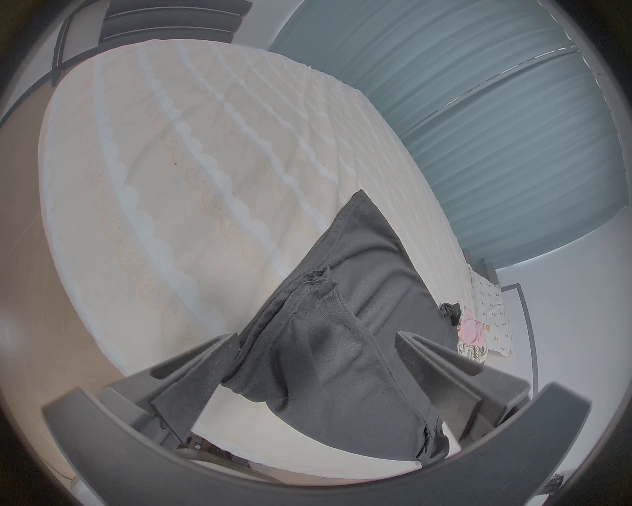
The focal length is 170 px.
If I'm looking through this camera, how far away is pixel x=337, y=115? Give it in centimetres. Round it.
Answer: 38
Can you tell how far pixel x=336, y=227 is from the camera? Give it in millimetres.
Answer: 213
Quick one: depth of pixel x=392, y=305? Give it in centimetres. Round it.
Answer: 24
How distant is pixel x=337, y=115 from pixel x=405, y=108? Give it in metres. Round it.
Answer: 1.20
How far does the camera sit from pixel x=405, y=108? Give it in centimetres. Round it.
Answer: 101
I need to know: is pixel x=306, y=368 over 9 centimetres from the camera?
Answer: yes
